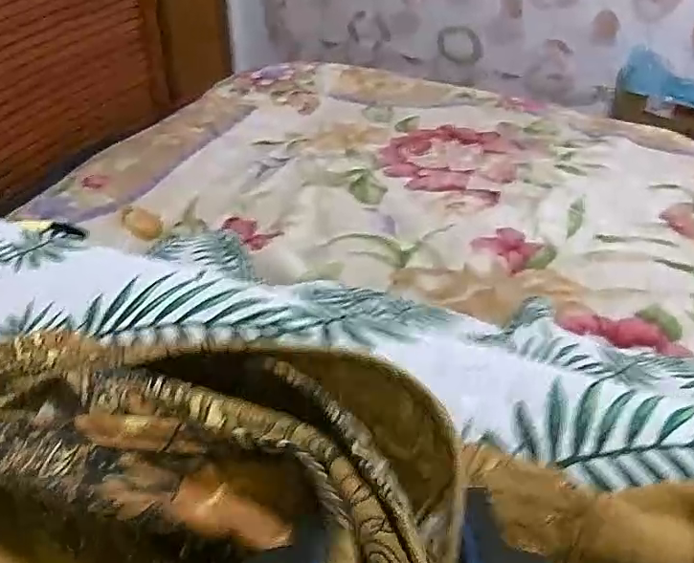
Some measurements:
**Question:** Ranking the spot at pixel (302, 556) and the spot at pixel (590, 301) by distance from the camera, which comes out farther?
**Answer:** spot at pixel (590, 301)

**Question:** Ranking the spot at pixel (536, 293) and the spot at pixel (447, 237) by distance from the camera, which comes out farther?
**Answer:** spot at pixel (447, 237)

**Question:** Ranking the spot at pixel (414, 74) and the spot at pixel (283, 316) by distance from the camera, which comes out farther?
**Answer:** spot at pixel (414, 74)

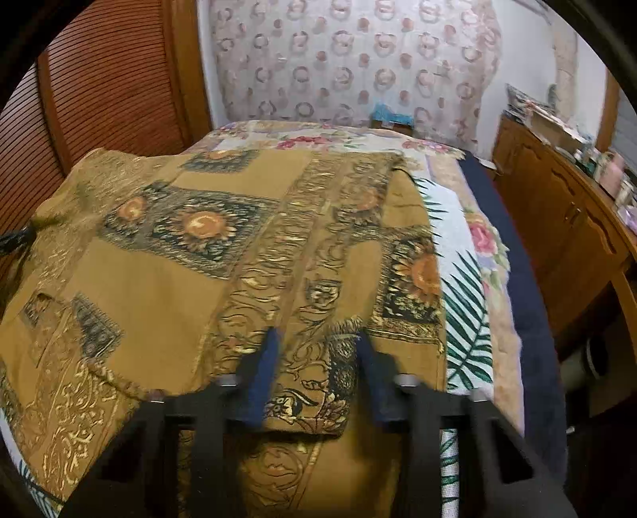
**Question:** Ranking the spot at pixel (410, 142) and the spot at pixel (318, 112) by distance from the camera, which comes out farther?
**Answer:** spot at pixel (318, 112)

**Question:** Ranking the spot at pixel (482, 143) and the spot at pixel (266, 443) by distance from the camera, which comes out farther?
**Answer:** spot at pixel (482, 143)

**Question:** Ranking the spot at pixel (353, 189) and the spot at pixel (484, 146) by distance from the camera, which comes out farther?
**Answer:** spot at pixel (484, 146)

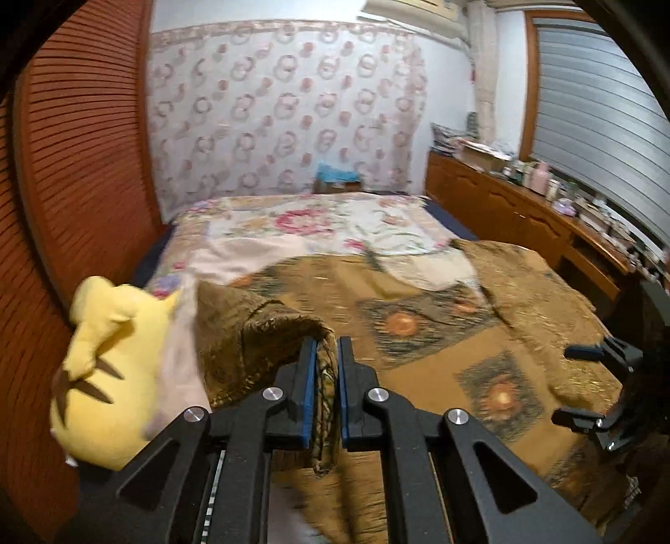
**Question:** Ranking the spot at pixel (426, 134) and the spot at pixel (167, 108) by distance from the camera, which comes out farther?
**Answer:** spot at pixel (426, 134)

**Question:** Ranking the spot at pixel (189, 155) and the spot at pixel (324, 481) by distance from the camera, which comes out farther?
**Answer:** spot at pixel (189, 155)

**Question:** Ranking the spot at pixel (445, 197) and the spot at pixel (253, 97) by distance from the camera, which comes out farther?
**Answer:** spot at pixel (445, 197)

